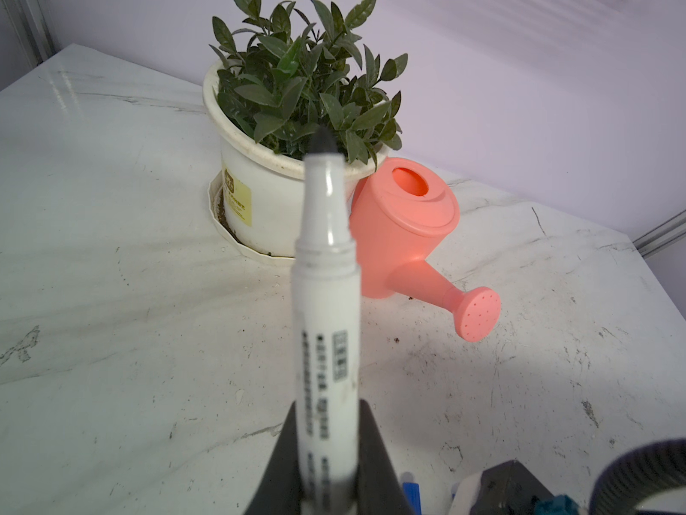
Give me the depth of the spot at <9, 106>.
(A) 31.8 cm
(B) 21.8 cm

A

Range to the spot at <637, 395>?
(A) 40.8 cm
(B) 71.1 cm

A

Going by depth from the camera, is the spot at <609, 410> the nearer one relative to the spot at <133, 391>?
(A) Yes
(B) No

B

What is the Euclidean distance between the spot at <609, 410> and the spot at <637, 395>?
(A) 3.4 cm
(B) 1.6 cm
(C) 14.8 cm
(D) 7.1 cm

D

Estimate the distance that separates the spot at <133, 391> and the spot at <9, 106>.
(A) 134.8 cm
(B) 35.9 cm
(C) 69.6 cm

B

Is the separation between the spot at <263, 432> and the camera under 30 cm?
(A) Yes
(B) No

A

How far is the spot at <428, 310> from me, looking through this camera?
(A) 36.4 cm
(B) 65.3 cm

A

